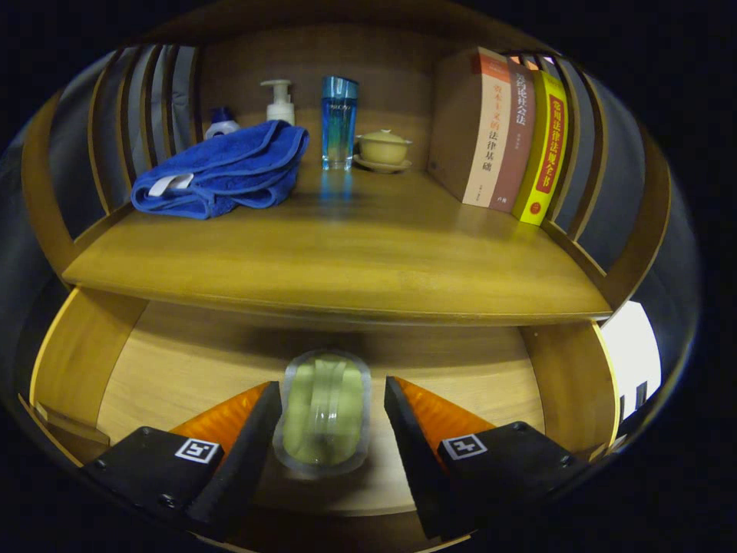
Prompt: How far is the countertop at (342, 253) located from the open drawer at (180, 369)?
Response: 21.9 cm

Prompt: Out of the blue towel at (223, 173) and the spot at pixel (152, 319), which is closer in?
Response: the blue towel at (223, 173)

Prompt: Tell me the distance from the viewpoint to the open drawer at (180, 369).
Response: 19.1 cm

Prompt: What's the as-the-crow-flies distance from the spot at pixel (479, 193) to the blue towel at (223, 173)?
Response: 29.1 cm

Prompt: Range to the spot at pixel (520, 149)?
Response: 23.1 cm

